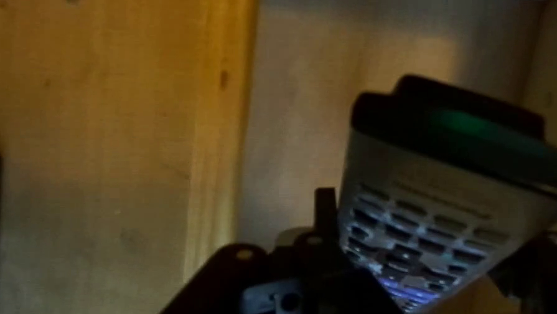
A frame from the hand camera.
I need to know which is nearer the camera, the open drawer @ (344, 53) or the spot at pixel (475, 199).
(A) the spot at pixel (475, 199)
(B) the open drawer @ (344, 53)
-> A
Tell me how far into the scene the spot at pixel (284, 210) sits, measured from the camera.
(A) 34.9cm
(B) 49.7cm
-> A
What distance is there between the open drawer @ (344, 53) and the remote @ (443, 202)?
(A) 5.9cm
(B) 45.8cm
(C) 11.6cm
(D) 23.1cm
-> D
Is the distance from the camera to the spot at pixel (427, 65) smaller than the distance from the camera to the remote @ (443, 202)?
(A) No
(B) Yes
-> A
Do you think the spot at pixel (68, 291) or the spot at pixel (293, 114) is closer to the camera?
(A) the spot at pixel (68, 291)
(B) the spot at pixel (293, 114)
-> A
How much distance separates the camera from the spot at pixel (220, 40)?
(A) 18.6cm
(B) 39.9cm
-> A
